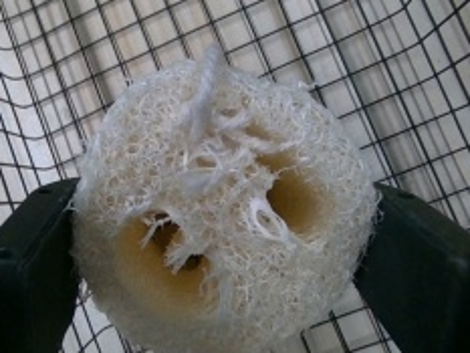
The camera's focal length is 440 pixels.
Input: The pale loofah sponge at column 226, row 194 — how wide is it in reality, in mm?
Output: About 56 mm across.
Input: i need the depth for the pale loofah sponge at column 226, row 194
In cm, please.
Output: That's 8 cm.
